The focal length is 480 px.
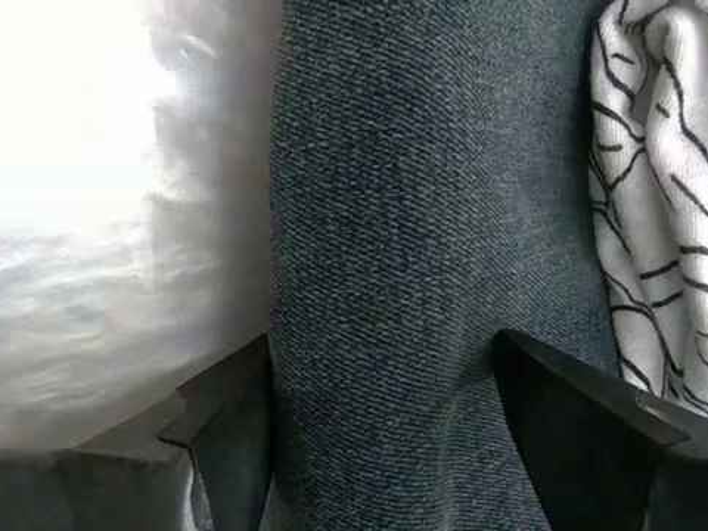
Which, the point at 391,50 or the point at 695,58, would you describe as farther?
the point at 695,58

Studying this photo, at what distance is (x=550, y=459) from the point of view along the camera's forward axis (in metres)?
0.082

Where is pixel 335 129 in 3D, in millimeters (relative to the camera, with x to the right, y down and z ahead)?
(-3, -23, 81)

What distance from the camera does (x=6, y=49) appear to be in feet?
0.241

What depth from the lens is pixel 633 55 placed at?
121 mm

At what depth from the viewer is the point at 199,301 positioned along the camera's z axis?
0.100 metres

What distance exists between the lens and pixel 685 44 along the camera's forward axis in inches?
4.29

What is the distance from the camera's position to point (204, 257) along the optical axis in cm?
10.0

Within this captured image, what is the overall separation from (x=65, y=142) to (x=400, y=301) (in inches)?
2.51

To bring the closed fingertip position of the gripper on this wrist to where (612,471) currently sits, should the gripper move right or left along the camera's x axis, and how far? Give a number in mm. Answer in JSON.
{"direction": "right", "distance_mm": 28}

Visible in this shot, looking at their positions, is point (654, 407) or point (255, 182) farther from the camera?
point (255, 182)

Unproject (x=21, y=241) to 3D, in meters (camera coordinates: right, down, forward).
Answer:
(-0.055, -0.004, 0.077)

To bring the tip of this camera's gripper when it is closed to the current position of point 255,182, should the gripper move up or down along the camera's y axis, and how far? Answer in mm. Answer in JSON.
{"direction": "up", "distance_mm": 39}

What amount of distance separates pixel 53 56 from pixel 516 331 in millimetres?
102

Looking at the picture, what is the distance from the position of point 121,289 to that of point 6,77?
0.039 meters

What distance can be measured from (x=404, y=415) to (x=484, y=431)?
2.4cm

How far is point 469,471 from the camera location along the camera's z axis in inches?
3.91

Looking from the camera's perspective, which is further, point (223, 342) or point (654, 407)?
point (223, 342)

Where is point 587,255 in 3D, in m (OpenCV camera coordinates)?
(0.064, -0.003, 0.131)

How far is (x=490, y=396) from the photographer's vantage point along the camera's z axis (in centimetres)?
10.0

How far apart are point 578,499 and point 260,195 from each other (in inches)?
3.33

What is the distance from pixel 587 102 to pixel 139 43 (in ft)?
0.375

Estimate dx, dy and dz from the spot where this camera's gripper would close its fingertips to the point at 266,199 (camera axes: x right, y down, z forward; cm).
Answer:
(-2.8, -3.5, 0.1)

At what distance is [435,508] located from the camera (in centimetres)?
9.1

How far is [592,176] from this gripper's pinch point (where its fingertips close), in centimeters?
7.8
